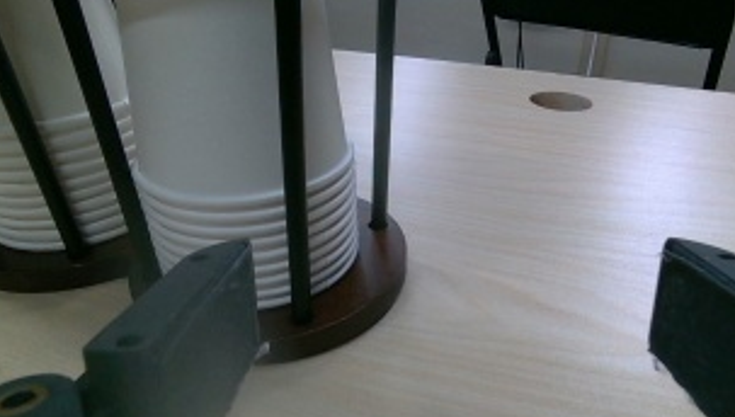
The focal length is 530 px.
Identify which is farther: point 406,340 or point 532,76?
point 532,76

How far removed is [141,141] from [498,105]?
298 mm

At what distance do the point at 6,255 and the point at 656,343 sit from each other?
0.24m

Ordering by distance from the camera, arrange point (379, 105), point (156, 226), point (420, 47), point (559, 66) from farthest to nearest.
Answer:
point (420, 47) → point (559, 66) → point (379, 105) → point (156, 226)

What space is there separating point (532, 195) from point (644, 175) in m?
0.07

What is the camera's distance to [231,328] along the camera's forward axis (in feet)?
0.28

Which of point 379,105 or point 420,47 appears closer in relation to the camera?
point 379,105

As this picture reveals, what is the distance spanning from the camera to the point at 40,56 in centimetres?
19.3

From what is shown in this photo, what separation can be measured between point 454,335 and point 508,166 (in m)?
0.15

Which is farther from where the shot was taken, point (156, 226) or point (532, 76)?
point (532, 76)

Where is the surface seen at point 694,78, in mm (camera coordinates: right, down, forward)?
(875, -348, 1354)

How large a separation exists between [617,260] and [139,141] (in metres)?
0.19

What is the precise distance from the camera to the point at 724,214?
0.844ft

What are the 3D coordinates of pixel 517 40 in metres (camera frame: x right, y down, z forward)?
(0.413, -0.461, 1.435)

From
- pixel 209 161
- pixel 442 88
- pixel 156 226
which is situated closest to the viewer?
pixel 209 161

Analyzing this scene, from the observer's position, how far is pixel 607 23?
0.90 meters

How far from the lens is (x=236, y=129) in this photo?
15.7 centimetres

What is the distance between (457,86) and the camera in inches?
17.86

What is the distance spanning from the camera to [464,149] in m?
0.34

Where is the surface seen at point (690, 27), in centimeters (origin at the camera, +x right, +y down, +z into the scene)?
(51.4, -28.8, 81.1)

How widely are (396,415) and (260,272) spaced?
6.4cm

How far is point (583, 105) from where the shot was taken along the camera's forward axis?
1.344 ft

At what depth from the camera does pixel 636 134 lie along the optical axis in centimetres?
35.4
